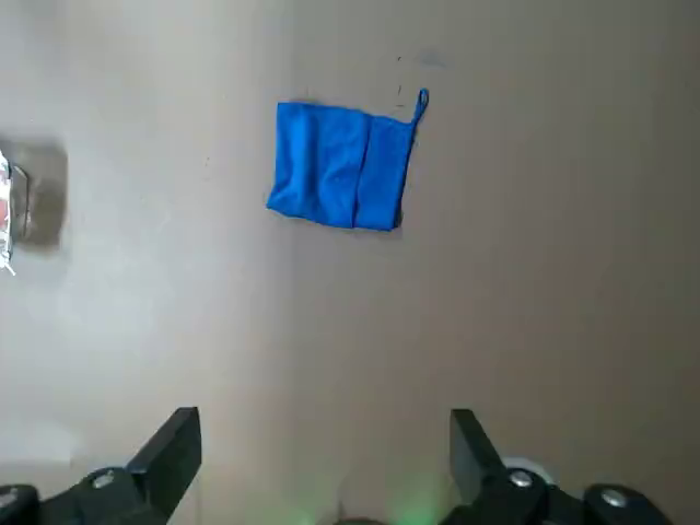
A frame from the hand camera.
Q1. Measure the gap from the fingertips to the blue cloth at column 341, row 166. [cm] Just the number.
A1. 43.3

